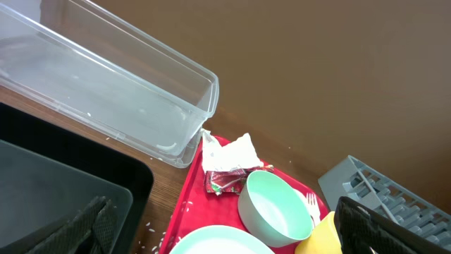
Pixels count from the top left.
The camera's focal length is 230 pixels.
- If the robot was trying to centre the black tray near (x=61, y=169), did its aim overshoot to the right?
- Yes
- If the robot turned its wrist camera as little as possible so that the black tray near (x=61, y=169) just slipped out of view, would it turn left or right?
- Right
